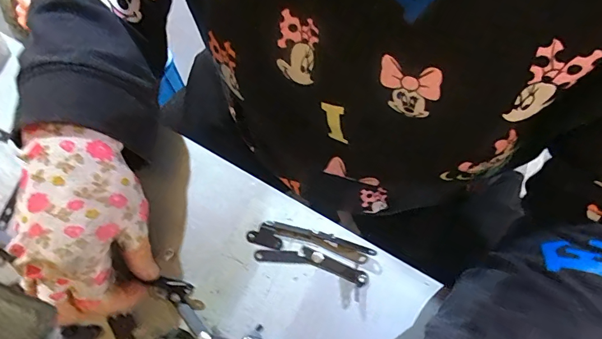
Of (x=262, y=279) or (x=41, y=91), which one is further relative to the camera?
(x=262, y=279)

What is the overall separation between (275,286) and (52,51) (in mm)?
223

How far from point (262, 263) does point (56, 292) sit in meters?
0.138

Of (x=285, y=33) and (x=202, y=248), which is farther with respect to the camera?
(x=202, y=248)

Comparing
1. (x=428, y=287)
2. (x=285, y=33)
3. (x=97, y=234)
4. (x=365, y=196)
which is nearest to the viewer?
(x=97, y=234)

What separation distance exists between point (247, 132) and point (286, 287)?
223 mm

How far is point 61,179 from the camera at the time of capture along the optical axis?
0.814 feet

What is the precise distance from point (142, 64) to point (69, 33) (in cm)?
4.9

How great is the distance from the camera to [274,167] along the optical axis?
0.482 meters

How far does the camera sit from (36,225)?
0.246m

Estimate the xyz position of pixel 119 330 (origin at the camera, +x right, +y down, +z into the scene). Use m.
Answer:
(-0.133, 0.118, 0.303)

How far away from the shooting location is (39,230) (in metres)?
0.245

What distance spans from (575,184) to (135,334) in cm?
32.4

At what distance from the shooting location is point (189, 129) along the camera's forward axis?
504mm

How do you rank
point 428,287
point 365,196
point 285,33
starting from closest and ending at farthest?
point 285,33
point 428,287
point 365,196

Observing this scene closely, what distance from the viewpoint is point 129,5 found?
0.307 m

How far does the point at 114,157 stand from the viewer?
267 millimetres

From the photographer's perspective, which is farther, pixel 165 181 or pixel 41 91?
pixel 165 181

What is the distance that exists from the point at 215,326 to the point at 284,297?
54 mm

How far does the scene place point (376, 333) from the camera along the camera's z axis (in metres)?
0.304

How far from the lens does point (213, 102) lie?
511 mm

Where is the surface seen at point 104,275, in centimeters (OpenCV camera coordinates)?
(-12.3, 6.6, 25.9)

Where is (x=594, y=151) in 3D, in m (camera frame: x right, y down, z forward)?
(0.182, -0.011, 0.256)
